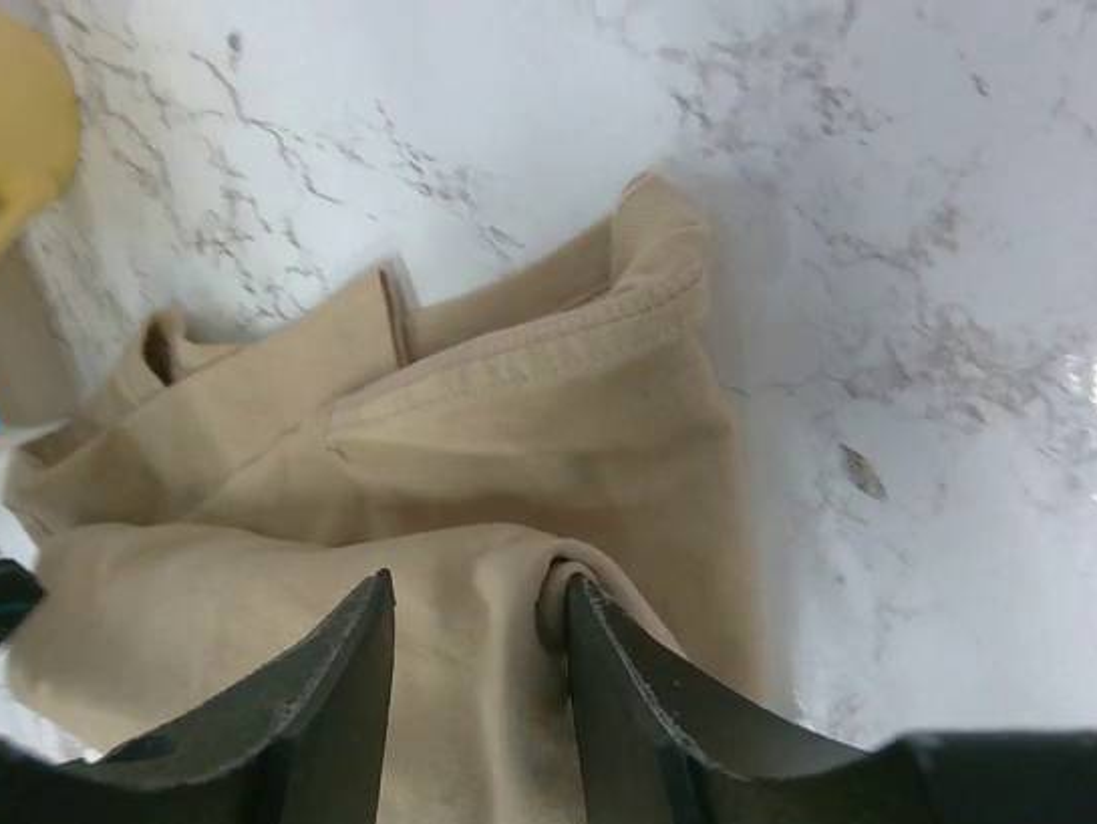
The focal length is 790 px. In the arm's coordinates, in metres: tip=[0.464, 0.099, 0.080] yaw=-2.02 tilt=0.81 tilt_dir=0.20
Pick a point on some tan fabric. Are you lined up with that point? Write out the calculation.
Tan fabric: at (518, 434)
Where the gripper would land if lowered vertically: (493, 586)
Gap right in the picture ≈ -0.014 m (as if seen from straight overhead; perspective puts the point's pixel right of the landing spot)
Gap up in the picture ≈ 0.023 m
Picture right, in the arm's axes = (cos(yaw), sin(yaw)) = (cos(-2.02), sin(-2.02)) = (-0.434, -0.901)
Picture up, in the arm's axes = (-sin(yaw), cos(yaw)) = (0.901, -0.434)
Move = gap right × picture right + gap up × picture up = -0.014 × (-0.434, -0.901) + 0.023 × (0.901, -0.434) = (0.027, 0.003) m
Goal = tip + move = (0.464, 0.099) + (0.027, 0.003) = (0.491, 0.102) m
Distance to move = √(0.027² + 0.003²) = 0.027 m
Lined up (within 0.02 m)? 0.027 ≥ 0.02, so no
